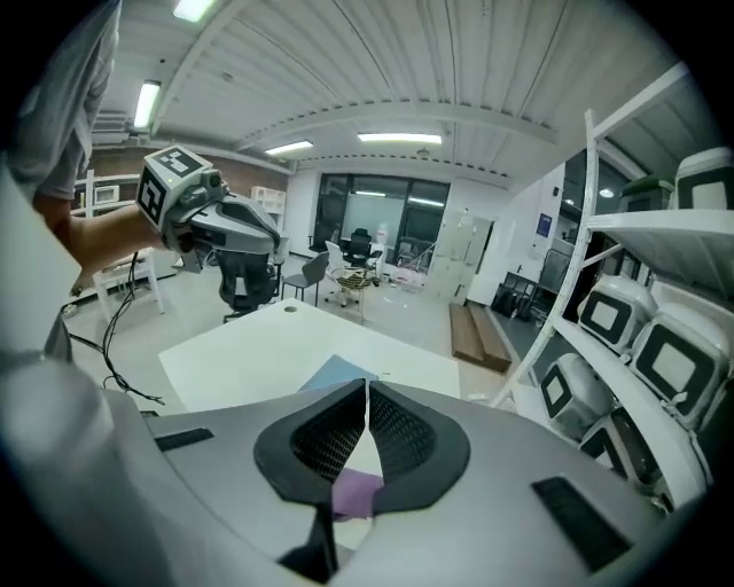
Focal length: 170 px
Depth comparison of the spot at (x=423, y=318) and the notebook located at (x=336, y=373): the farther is the spot at (x=423, y=318).
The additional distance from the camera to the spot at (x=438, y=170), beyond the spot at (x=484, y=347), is 1.30 metres.
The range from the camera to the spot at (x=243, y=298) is 1.32 metres.
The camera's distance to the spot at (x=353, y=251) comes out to 4.17 metres.
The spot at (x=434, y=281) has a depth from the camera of 3.42 metres.
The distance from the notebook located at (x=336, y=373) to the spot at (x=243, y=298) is 1.34 metres.
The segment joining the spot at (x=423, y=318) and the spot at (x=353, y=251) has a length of 2.41 metres.
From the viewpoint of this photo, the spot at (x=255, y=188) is 3.55 metres away.
